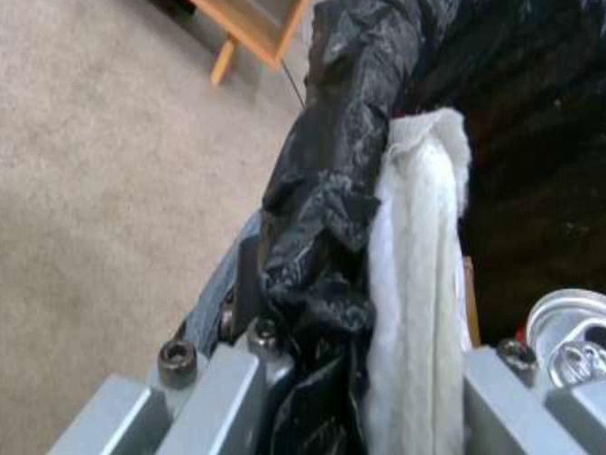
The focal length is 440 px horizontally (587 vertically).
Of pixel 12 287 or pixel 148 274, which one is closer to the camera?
pixel 12 287

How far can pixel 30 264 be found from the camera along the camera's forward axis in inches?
25.57

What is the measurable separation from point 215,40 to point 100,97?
0.68m

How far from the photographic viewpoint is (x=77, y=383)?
59.2 centimetres

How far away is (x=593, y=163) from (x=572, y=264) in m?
0.04

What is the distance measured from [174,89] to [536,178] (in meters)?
1.14

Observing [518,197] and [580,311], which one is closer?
[580,311]

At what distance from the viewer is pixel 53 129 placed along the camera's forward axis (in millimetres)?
839

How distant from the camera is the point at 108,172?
0.86m

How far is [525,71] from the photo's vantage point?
0.574 ft

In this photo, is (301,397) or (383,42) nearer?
(301,397)

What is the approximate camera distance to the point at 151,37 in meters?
1.31

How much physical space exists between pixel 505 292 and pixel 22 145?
83.0 centimetres

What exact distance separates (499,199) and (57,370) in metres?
0.59

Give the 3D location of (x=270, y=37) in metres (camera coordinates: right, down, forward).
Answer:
(-0.108, -0.471, 1.448)

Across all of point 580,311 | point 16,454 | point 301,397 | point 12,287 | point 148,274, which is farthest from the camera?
point 148,274

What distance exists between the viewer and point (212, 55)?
1499 millimetres

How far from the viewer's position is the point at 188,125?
3.780 ft

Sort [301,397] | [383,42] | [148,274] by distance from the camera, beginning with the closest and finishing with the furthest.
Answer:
[301,397]
[383,42]
[148,274]

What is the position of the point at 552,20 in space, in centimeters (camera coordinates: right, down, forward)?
(8.8, -5.5, 16.0)

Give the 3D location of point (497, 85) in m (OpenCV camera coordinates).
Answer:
(0.076, -0.042, 0.176)

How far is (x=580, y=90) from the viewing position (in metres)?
0.18

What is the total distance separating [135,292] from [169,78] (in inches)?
25.40
